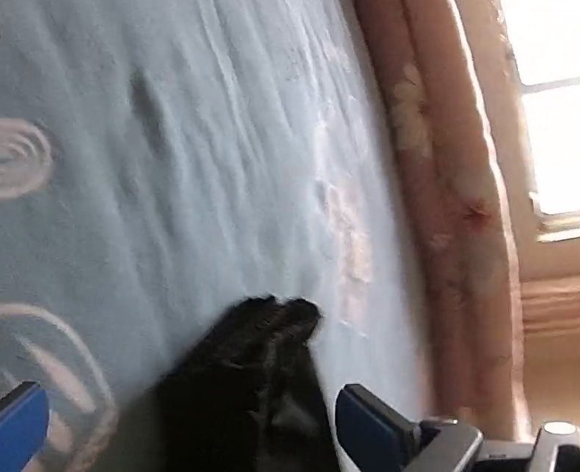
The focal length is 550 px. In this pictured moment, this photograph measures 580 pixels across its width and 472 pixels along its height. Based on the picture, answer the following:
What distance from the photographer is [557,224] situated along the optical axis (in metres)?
2.537

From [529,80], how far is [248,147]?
2.479m

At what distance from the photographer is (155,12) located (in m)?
0.274

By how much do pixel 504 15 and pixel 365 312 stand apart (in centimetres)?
226.9

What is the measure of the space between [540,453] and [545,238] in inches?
107.91

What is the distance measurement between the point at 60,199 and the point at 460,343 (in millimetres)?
1074

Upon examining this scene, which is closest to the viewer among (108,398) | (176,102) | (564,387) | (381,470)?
(381,470)

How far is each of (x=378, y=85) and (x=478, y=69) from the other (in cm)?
165.3

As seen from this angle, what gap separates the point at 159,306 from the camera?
0.237m

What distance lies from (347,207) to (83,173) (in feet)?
1.314

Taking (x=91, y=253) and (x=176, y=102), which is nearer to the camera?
(x=91, y=253)

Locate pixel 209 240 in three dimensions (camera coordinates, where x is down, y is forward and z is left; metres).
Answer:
(0.002, 0.290, 0.042)

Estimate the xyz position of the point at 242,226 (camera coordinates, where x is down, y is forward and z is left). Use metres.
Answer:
(-0.006, 0.330, 0.029)

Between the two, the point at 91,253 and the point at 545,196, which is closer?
the point at 91,253

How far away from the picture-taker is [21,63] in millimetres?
179

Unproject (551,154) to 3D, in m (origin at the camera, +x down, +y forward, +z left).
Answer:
(-0.407, 2.479, -1.308)

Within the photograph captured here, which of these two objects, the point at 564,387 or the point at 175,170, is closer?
the point at 175,170

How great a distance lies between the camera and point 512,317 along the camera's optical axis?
43.99 inches

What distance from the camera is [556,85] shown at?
7.797 feet

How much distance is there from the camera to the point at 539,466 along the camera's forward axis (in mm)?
80

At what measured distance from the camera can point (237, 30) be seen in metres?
0.379

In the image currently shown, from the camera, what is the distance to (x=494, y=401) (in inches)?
46.01

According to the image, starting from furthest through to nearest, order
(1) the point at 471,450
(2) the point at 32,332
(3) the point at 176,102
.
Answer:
(3) the point at 176,102
(2) the point at 32,332
(1) the point at 471,450
